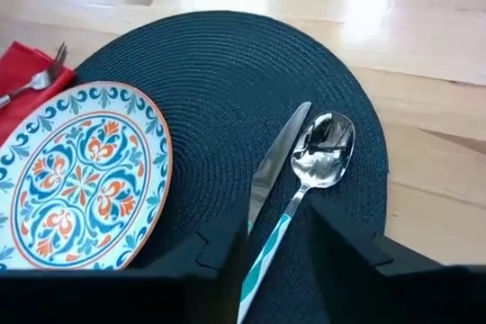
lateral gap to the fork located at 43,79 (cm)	left: 26
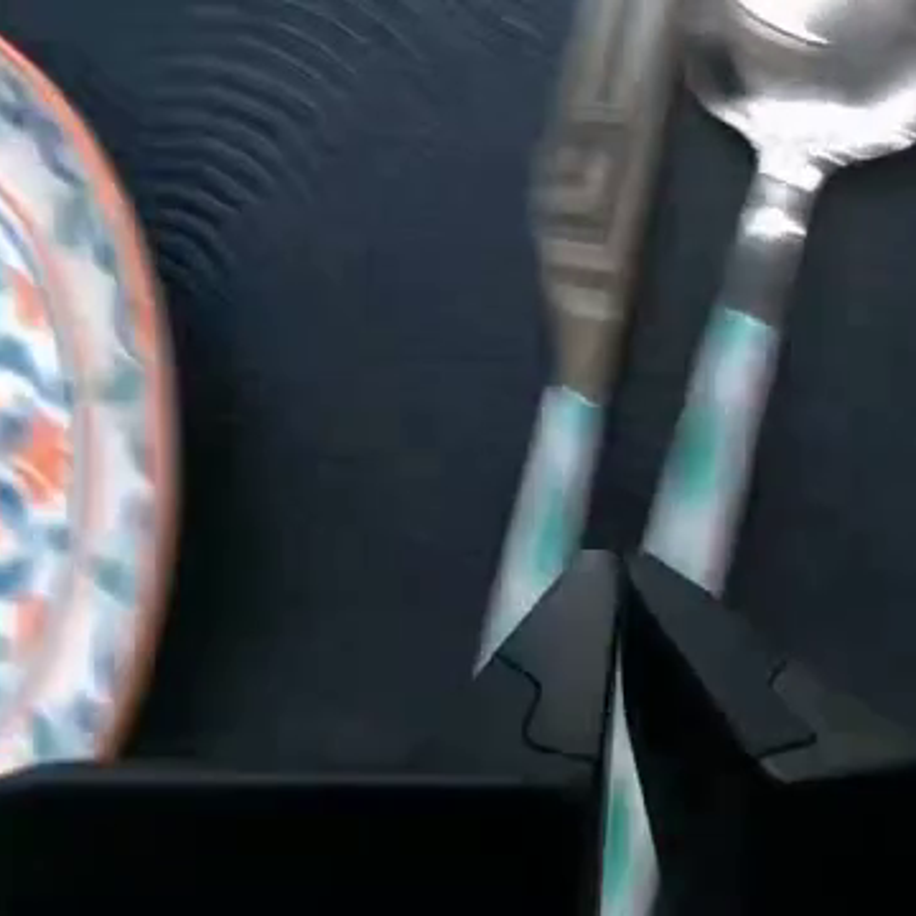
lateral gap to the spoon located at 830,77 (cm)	right: 3
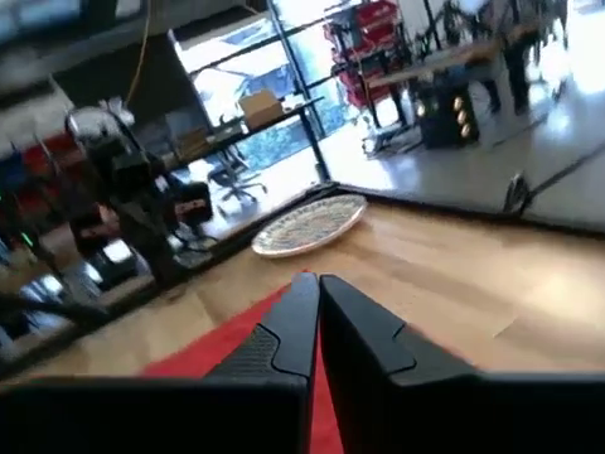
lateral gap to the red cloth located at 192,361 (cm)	left: 12
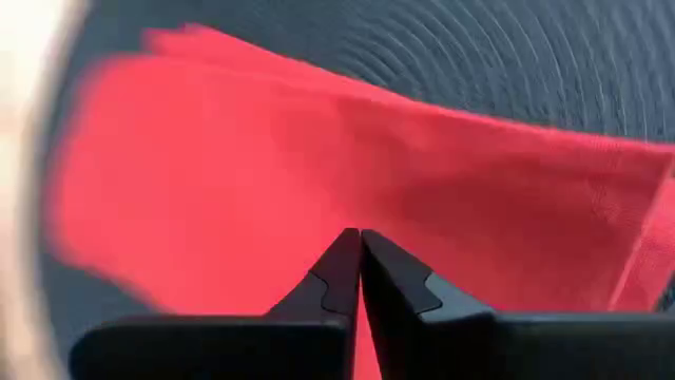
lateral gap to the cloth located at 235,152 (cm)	left: 6
